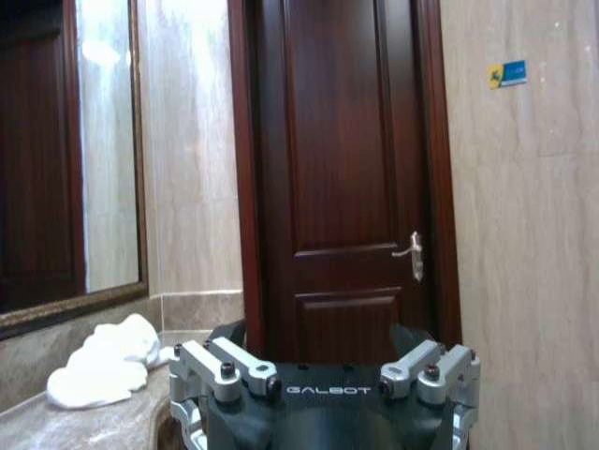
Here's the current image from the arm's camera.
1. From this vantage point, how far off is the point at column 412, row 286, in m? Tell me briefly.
I'd estimate 1.23 metres.
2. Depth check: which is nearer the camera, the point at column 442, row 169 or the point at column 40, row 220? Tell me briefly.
The point at column 442, row 169.
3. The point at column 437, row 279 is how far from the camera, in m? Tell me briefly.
I'd say 1.14 metres.
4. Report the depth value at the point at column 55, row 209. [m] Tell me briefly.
Roughly 1.45 metres.
